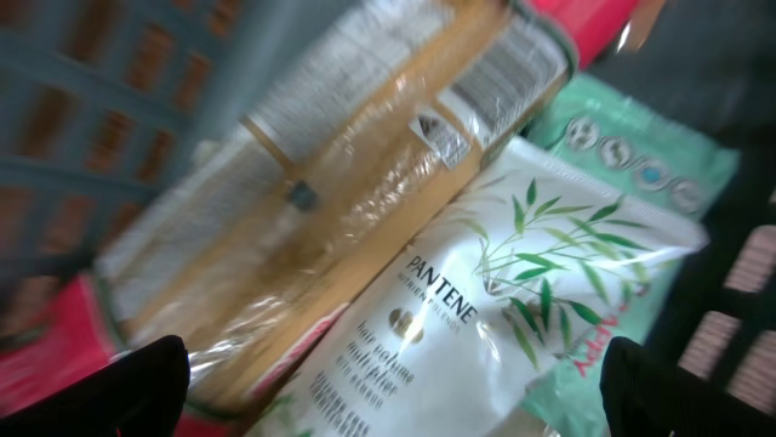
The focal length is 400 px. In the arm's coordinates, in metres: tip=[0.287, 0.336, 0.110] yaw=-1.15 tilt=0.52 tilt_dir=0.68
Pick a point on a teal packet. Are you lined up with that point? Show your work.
Teal packet: at (663, 163)
Spot straight below the gripper: (399, 331)
Gap right in the picture ~ 0.100 m
Gap up in the picture ~ 0.060 m
Picture right, in the arm's axes = (cos(yaw), sin(yaw)) = (cos(-1.15), sin(-1.15)) = (0.408, -0.913)
Picture up, in the arm's axes = (-sin(yaw), cos(yaw)) = (0.913, 0.408)
Move = gap right * picture right + gap up * picture up = 0.100 * (0.408, -0.913) + 0.060 * (0.913, 0.408) = (0.096, -0.067) m
Target = tip + move = (0.287, 0.336) + (0.096, -0.067) = (0.383, 0.269) m
Distance to move = sqrt(0.096**2 + (-0.067)**2) = 0.117 m
Lined up (within 0.02 m)? 0.117 >= 0.02, so no
